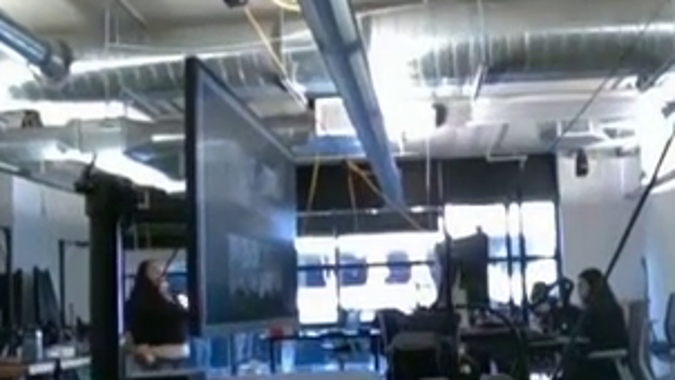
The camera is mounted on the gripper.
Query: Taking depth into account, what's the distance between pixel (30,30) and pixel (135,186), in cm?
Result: 370.1
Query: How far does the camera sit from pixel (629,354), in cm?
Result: 416.3
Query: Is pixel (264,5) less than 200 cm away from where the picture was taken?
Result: no
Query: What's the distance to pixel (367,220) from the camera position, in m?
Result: 5.094
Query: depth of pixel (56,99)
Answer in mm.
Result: 4861
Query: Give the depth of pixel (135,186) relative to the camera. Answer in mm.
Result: 1309
